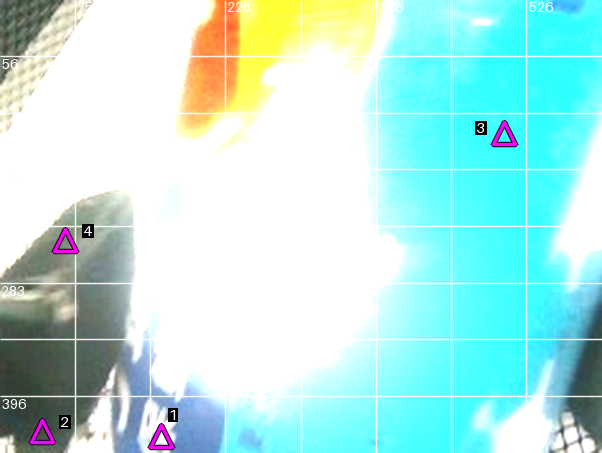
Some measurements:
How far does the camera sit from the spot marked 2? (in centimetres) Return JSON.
{"answer_cm": 7.4}

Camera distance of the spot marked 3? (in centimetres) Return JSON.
{"answer_cm": 5.6}

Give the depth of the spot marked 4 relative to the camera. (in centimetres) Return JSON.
{"answer_cm": 8.0}

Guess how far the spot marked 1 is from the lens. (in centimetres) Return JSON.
{"answer_cm": 6.7}

